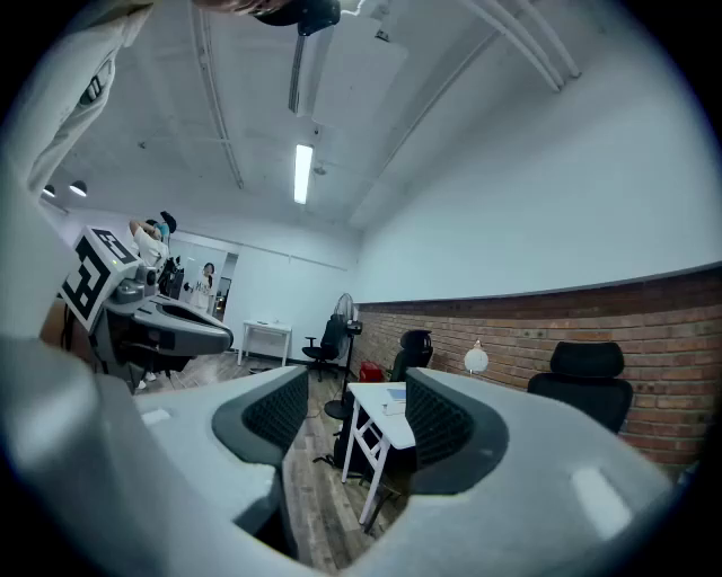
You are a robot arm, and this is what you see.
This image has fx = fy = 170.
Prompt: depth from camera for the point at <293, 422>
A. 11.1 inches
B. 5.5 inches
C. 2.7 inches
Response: C. 2.7 inches

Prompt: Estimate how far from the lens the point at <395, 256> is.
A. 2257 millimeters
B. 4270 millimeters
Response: A. 2257 millimeters

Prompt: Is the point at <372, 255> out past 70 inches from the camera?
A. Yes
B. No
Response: A. Yes

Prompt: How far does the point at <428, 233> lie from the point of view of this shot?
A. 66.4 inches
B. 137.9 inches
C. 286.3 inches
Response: A. 66.4 inches

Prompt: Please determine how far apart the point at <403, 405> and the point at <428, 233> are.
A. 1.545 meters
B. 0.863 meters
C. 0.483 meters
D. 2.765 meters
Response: A. 1.545 meters

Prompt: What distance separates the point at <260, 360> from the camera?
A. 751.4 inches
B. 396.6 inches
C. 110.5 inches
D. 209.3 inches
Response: C. 110.5 inches

